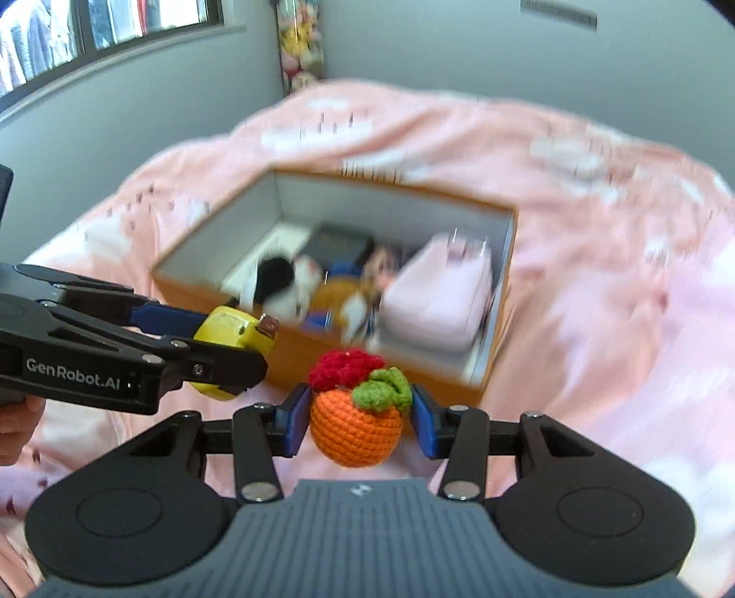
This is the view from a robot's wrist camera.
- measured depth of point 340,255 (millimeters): 392
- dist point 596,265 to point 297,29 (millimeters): 2062
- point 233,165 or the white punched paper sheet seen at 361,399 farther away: no white punched paper sheet visible
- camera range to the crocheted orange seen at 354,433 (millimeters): 120
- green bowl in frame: false
